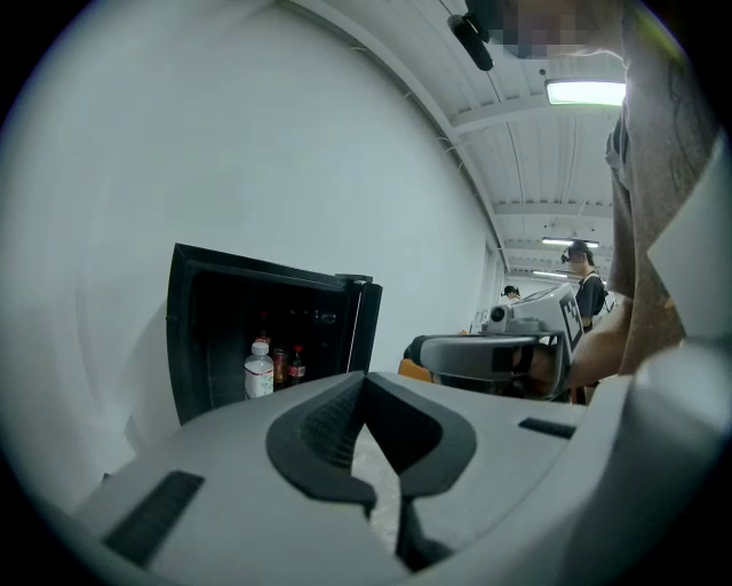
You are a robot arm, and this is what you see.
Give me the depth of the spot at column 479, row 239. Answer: 250.6 cm
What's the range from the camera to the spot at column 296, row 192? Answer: 62.8 cm
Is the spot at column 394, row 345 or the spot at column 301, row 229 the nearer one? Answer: The spot at column 301, row 229
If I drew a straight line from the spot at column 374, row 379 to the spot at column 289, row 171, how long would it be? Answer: 80.0 cm
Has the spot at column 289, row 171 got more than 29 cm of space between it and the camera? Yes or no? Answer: Yes
